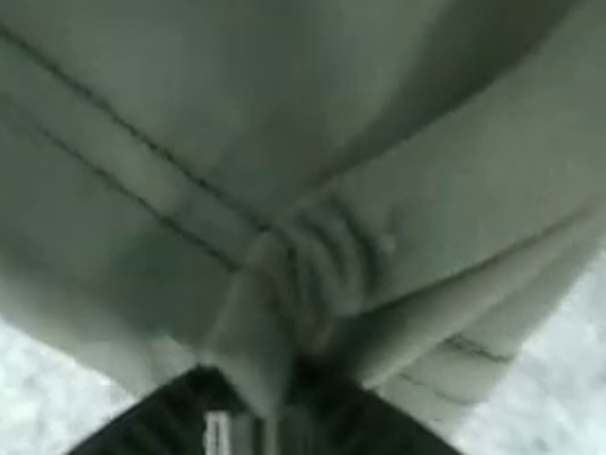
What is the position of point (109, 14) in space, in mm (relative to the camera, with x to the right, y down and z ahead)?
(-22, -25, 117)

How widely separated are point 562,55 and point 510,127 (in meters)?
0.011

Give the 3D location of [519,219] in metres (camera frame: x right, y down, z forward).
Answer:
(0.028, -0.001, 0.132)

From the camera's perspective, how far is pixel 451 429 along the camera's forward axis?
0.545 ft

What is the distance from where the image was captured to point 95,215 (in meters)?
0.128

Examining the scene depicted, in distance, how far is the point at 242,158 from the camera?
0.129 meters

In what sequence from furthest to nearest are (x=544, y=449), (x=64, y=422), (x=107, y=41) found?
(x=544, y=449)
(x=64, y=422)
(x=107, y=41)

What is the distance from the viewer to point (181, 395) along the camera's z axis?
0.399ft

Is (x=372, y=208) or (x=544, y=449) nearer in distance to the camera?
(x=372, y=208)

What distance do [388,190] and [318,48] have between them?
0.021 meters

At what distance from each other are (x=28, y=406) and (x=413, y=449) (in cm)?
6.4

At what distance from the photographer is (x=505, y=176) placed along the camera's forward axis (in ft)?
0.428

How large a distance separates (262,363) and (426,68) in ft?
0.140

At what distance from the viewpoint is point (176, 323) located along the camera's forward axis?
0.438 feet

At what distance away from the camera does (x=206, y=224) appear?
0.132 metres

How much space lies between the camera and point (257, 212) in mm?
133

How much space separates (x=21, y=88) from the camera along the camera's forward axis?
4.73 inches

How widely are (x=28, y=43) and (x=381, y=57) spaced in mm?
42

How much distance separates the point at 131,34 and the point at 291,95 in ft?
0.069

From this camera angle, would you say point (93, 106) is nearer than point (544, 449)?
Yes

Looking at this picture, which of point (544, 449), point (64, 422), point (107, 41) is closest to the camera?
point (107, 41)

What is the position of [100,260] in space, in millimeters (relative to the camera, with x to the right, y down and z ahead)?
(-26, 4, 129)
